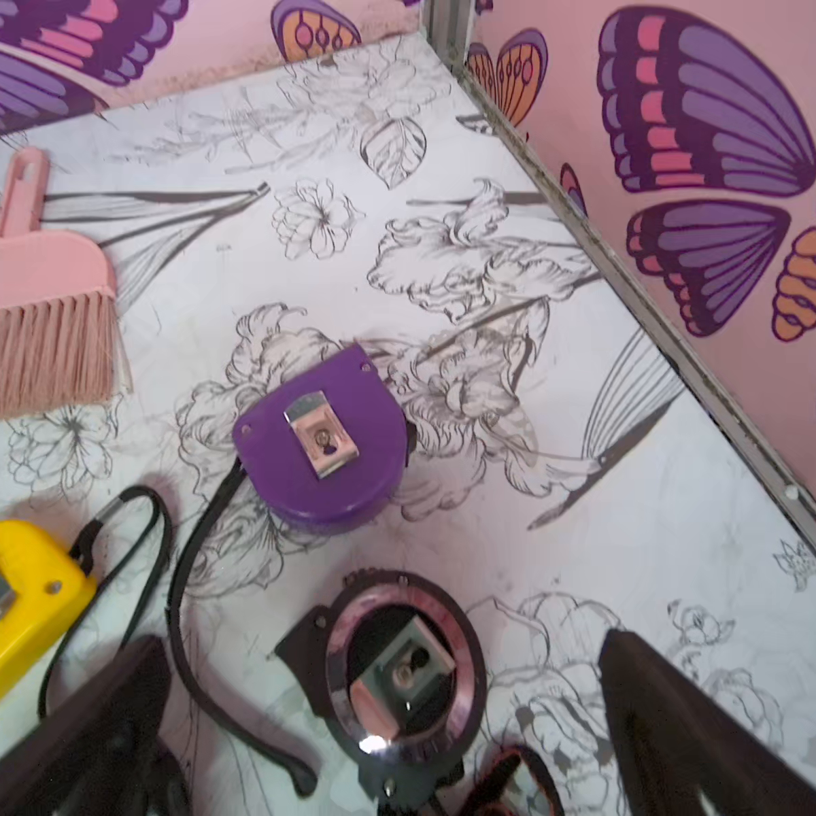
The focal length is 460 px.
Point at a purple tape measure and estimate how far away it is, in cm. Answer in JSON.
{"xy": [324, 440], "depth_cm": 18.6}
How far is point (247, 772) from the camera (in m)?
0.16
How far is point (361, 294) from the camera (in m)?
0.26
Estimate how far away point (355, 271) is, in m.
0.26
